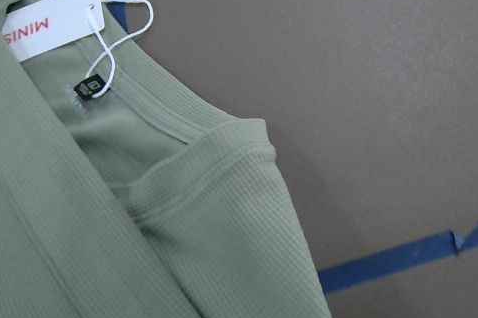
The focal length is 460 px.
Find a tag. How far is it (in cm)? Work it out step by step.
Position in the image: (55, 20)
Edge pixels: (6, 40), (100, 3)
Span in the image = √((100 - 6)² + (40 - 3)²) = 101 px
Actual span ≈ 5.9 cm
Distance from the camera = focal length × actual span / span in the image = 460 × 5.9 / 101 = 26.9 cm
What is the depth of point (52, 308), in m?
0.196
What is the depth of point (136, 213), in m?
0.206
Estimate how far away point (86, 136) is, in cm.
23.5
